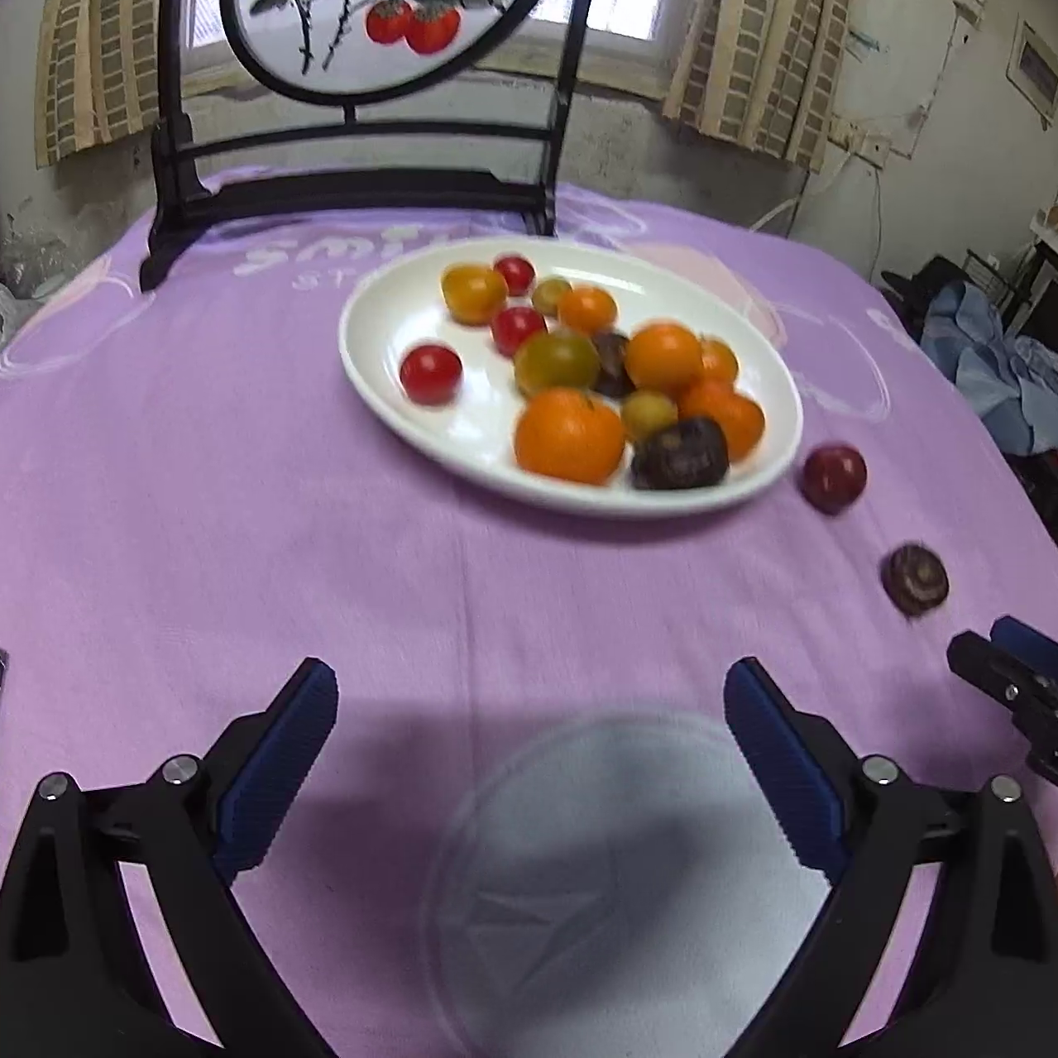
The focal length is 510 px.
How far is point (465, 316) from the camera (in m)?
0.28
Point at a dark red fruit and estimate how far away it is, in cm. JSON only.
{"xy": [833, 481], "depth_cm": 23.5}
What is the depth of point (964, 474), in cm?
29.7
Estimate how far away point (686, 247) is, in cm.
41.3
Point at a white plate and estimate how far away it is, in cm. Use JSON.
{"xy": [396, 308], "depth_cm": 27.3}
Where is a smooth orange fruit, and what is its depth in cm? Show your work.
Pixel: (567, 436)
Endpoints: (517, 422), (623, 447)
Size in the image = √((623 − 517)² + (447 − 422)²) = 109 px
Real size ≈ 4.3 cm
Distance = focal length × real size / size in the image = 510 × 4.3 / 109 = 20.1 cm
